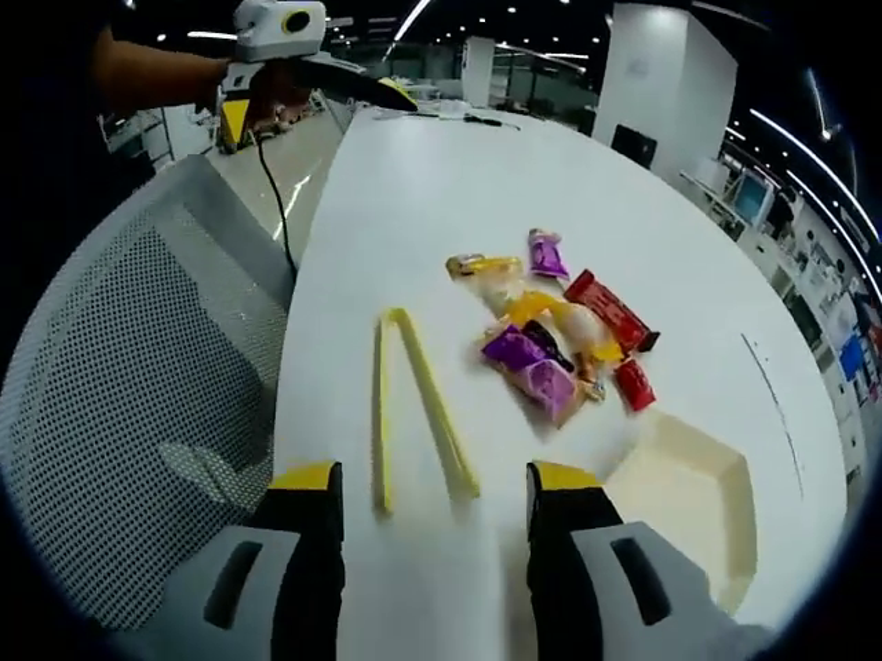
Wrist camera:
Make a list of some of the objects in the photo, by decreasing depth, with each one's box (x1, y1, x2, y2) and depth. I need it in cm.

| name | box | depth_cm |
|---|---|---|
| computer monitor | [611, 125, 657, 169] | 167.9 |
| purple candy | [529, 230, 569, 280] | 26.2 |
| yellow wrapped snack | [445, 253, 522, 280] | 25.7 |
| yellow wrapped snack | [506, 291, 565, 328] | 21.9 |
| red candy bar | [564, 270, 660, 355] | 20.3 |
| yellow wrapped snack | [550, 302, 624, 364] | 20.3 |
| purple candy | [482, 325, 548, 373] | 18.7 |
| red candy bar | [615, 359, 656, 413] | 18.3 |
| yellow tongs | [375, 308, 480, 514] | 17.7 |
| purple candy | [520, 359, 576, 420] | 17.1 |

